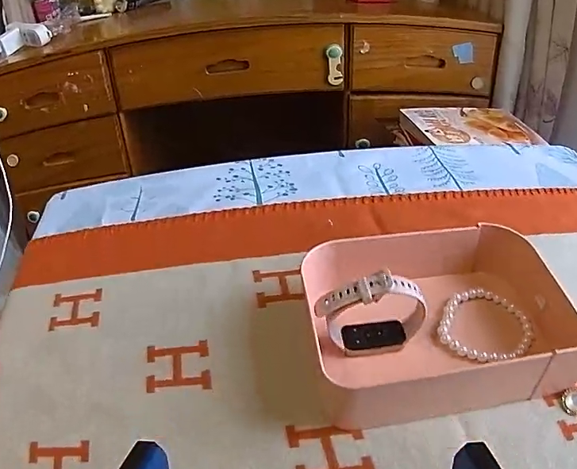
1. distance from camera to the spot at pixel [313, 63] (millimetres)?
It's 1001 mm away.
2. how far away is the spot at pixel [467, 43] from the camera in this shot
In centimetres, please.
Somewhere near 96.9 cm.
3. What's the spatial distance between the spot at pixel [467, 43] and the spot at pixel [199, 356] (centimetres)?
Somewhere around 93.5 cm.
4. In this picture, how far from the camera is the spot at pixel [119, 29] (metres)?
About 0.992 m.
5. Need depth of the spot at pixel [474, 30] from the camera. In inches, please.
Its depth is about 37.4 in.
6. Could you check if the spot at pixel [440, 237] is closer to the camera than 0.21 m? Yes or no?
no
